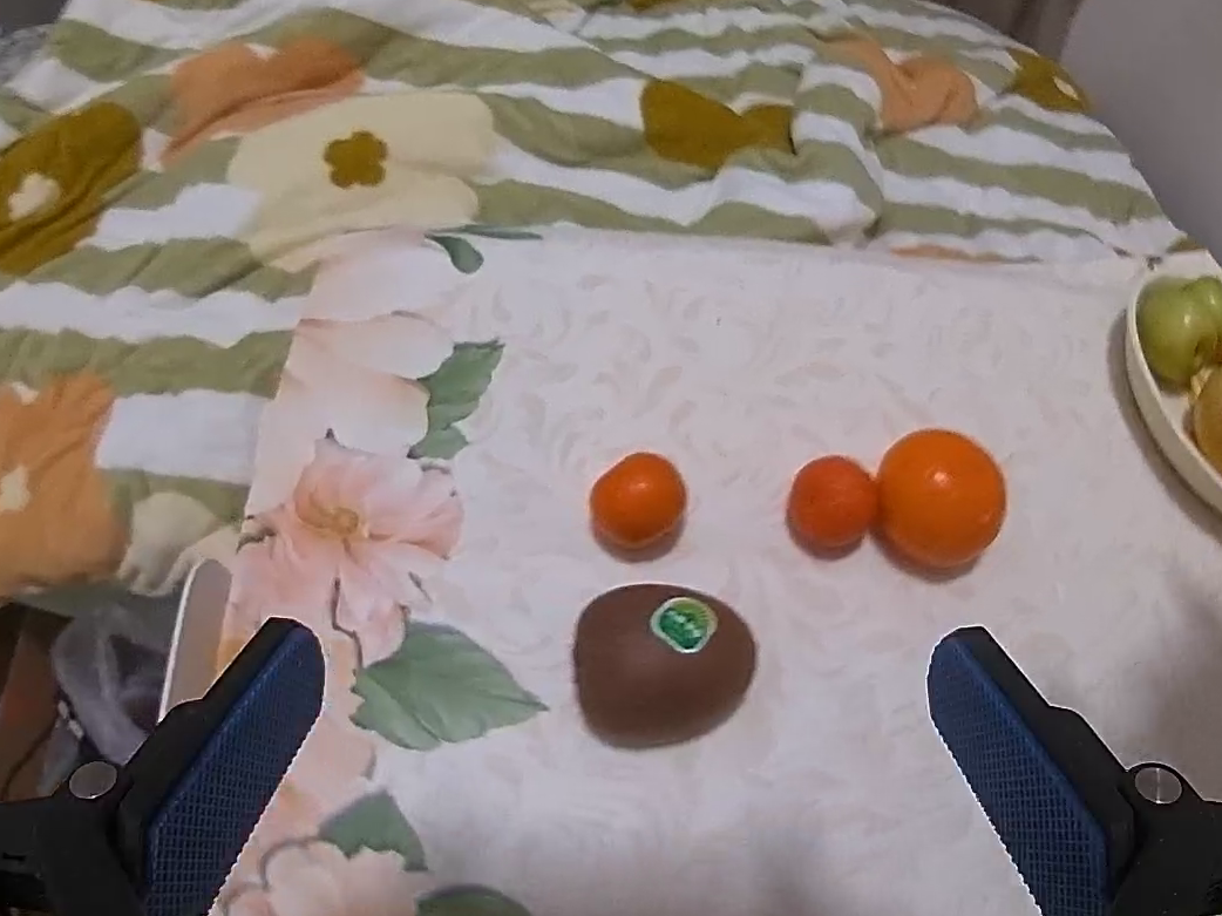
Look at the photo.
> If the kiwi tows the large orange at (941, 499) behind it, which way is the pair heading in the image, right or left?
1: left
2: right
1
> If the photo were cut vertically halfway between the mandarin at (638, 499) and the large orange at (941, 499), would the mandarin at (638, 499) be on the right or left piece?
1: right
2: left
2
